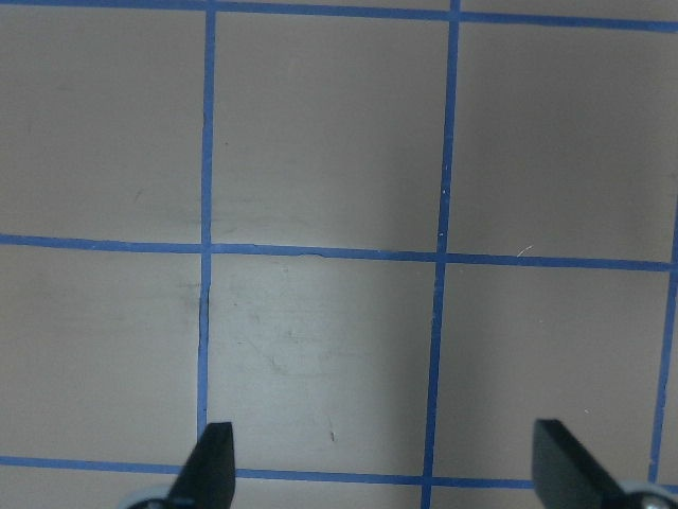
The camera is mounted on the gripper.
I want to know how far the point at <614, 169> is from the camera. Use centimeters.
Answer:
49 cm
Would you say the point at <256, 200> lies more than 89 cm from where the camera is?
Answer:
No
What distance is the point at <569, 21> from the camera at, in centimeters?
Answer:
48 cm
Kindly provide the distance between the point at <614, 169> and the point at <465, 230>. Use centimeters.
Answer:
16 cm
